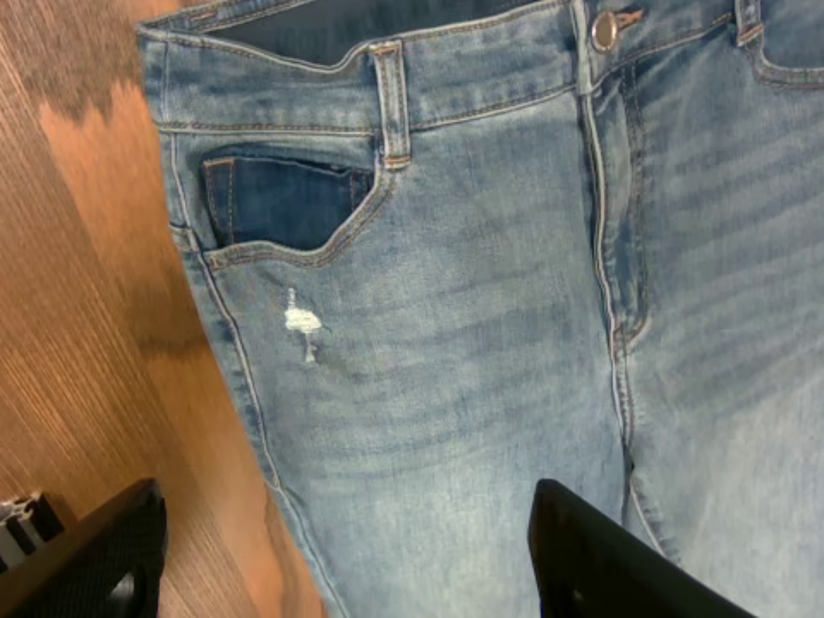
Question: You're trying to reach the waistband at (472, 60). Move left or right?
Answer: right

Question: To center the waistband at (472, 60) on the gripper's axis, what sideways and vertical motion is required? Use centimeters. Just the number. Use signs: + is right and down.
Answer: (5.4, -6.3)

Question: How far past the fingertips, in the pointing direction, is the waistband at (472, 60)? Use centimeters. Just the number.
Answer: 20.5

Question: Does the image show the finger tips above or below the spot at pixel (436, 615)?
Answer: above

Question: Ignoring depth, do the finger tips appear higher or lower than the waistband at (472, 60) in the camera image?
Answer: lower

